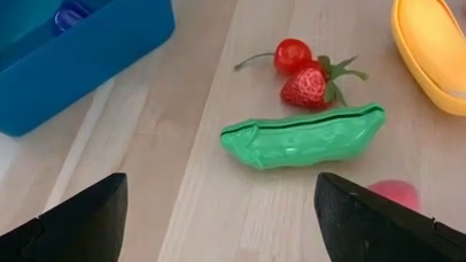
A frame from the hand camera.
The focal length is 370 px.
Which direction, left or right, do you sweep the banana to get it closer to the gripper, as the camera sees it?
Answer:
left
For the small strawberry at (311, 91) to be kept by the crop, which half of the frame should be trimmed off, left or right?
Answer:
left
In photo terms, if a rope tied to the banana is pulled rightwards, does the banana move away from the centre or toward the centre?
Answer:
away from the centre
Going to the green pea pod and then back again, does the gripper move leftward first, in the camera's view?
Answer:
no
